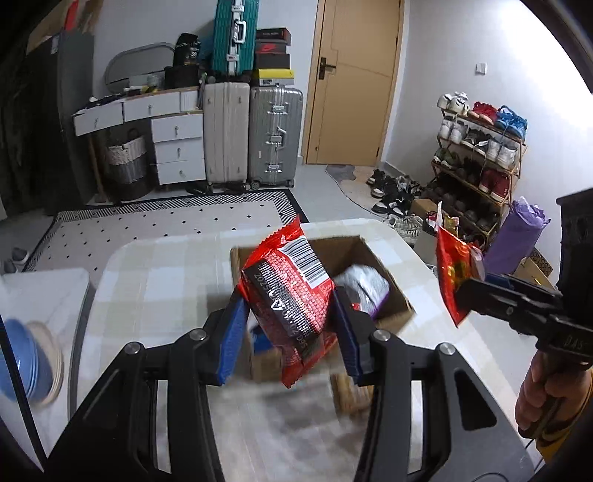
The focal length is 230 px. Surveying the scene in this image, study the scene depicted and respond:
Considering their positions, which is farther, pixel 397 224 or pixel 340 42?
pixel 340 42

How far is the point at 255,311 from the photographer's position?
0.110 m

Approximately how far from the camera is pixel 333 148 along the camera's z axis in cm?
216.8

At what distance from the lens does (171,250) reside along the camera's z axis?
0.420 m

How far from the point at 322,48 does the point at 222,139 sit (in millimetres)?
1263

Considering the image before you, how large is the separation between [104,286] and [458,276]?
50.8cm

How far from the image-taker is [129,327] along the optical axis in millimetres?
270

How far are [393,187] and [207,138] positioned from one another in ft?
4.797

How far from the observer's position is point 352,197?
5.515 feet

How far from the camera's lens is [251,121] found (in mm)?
1330

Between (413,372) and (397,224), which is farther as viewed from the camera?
(397,224)

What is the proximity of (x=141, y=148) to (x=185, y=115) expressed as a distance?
412 millimetres

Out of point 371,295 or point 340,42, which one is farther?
point 340,42

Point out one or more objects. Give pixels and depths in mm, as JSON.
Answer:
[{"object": "blurred brown packet", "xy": [348, 393], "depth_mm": 231}, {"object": "silver-purple packet", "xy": [365, 287], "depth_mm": 246}, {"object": "open cardboard box", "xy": [397, 293], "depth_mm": 271}, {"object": "checked table", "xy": [156, 282], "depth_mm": 352}, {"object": "shoe rack", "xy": [478, 167], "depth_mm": 1152}, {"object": "red snack pack", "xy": [293, 300], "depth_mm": 105}]

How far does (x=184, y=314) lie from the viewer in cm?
31.2

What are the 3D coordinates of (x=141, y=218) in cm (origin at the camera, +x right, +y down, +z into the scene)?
(-92.9, -8.8, 119.4)

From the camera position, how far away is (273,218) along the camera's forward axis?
4.377ft

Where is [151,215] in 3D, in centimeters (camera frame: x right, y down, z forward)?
(-87.5, -11.2, 123.5)
